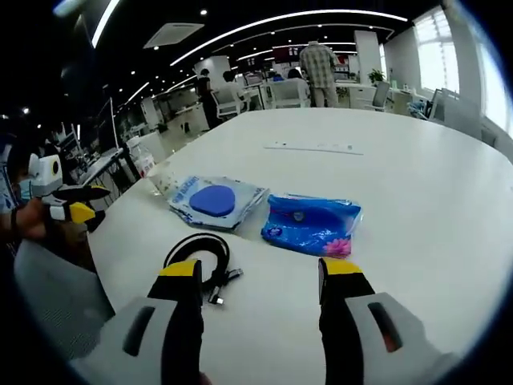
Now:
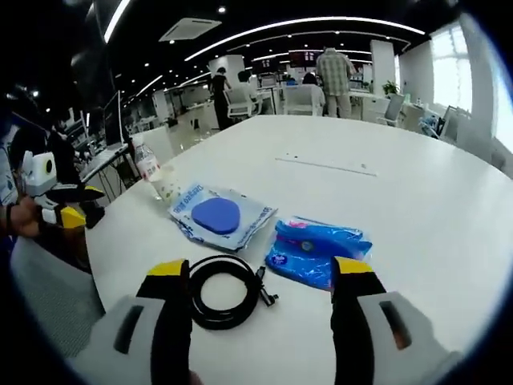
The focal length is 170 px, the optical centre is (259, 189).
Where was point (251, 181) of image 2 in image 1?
[243, 169]
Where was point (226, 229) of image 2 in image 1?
[223, 211]
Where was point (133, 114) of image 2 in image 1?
[123, 123]
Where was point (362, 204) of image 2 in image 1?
[350, 178]
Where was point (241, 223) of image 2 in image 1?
[237, 204]
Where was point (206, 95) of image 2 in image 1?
[194, 98]
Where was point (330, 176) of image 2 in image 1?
[318, 158]
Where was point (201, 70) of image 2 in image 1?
[187, 73]
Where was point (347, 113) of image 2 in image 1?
[334, 103]
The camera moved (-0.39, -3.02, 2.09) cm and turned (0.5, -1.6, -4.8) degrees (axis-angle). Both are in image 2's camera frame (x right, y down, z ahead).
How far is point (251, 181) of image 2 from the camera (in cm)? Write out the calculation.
Same point in image 1: (243, 169)
Lens distortion: small
Without the rotation = (243, 169) rotated by (-0.5, 1.6, 4.8) degrees = (249, 169)
Disparity in y = 169 - 181 = -12 px
Pixels from centre = 169 - 189 = -20 px
Depth = (focal length * move down - pixels from centre * move ahead) / disparity = (170 * (-3.02) - (-20) * 2.09) / (-12) = (-513.4 - (-41.8)) / (-12) = -471.6 / (-12) = 39.3 cm
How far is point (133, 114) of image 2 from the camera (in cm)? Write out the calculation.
Same point in image 1: (123, 123)
Lens distortion: too large to triangulate
Depth by eye: about 405.3 cm
